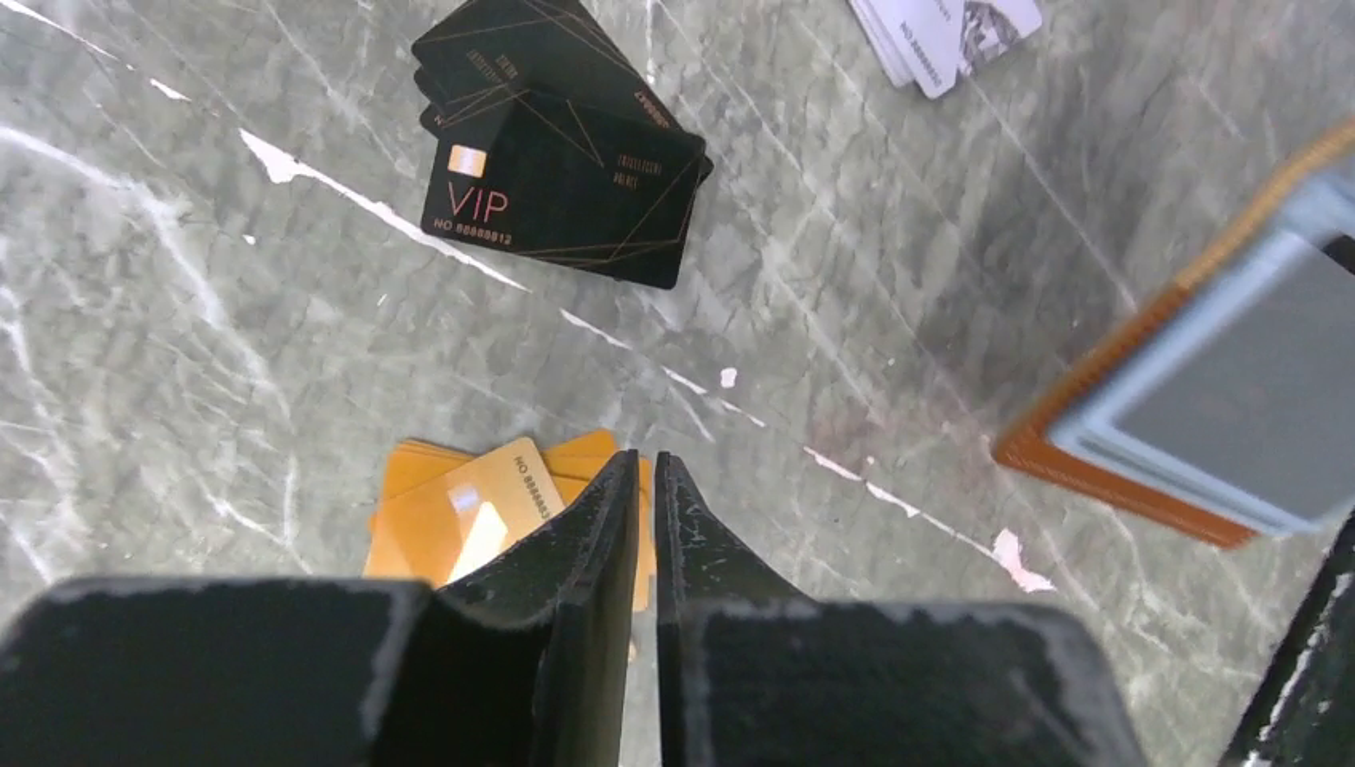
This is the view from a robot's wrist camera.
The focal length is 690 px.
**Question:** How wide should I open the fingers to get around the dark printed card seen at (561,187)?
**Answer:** My estimate is 53 millimetres.

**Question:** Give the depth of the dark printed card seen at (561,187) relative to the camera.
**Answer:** Close to 228 millimetres.

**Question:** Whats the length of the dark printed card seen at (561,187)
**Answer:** It's about 84 millimetres long.

